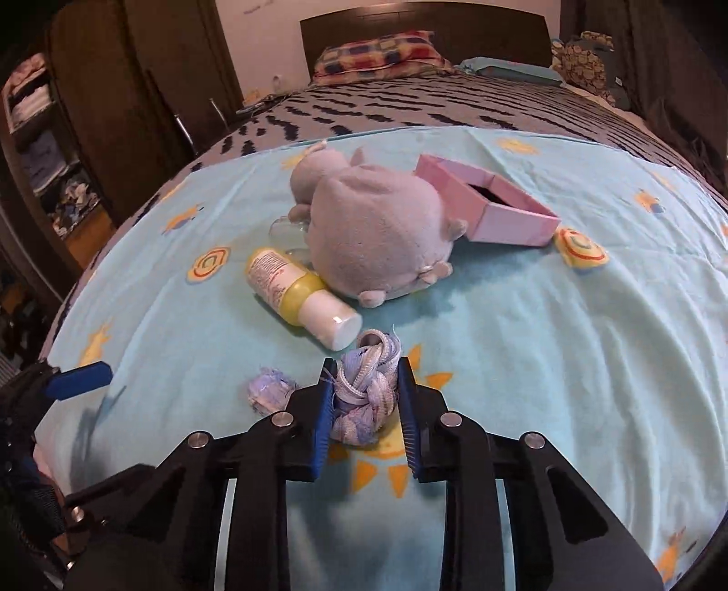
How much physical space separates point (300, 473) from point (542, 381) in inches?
4.18

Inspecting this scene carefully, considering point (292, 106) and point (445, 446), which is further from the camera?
point (292, 106)

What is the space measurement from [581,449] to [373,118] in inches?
21.65

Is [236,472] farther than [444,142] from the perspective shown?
No

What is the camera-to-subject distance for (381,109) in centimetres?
51.2

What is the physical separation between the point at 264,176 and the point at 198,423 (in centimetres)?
31.5

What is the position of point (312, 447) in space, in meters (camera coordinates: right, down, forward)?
(-0.014, 0.041, 0.069)

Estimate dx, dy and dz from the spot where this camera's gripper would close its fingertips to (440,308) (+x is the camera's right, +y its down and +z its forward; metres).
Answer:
(0.040, -0.032, 0.014)

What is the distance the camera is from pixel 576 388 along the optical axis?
96 millimetres

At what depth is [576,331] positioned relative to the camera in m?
0.114

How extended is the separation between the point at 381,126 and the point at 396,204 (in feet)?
1.188

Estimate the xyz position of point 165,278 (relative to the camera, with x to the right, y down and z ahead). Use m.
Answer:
(-0.187, -0.020, 0.218)

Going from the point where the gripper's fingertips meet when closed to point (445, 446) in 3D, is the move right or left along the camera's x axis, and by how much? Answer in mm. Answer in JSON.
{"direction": "right", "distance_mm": 22}

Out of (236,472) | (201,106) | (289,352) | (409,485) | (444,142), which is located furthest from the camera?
(201,106)

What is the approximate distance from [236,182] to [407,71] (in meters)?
1.118

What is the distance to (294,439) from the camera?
0.072 m

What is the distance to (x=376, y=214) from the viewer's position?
121 millimetres

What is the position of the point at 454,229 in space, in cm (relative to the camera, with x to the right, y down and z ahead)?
(4.4, -3.4, 12.8)

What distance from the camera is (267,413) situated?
0.388 feet

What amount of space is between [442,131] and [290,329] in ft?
1.132

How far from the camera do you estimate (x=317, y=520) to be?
0.085 m

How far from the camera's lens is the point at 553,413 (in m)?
0.093

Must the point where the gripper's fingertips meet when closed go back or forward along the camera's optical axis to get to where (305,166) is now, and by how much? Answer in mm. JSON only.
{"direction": "forward", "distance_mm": 28}

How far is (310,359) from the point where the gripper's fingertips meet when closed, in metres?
0.030

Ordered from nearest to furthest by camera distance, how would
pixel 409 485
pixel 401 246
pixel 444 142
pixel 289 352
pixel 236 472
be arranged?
pixel 236 472 < pixel 409 485 < pixel 401 246 < pixel 289 352 < pixel 444 142

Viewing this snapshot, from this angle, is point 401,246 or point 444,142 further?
point 444,142

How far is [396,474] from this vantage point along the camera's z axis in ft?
0.308
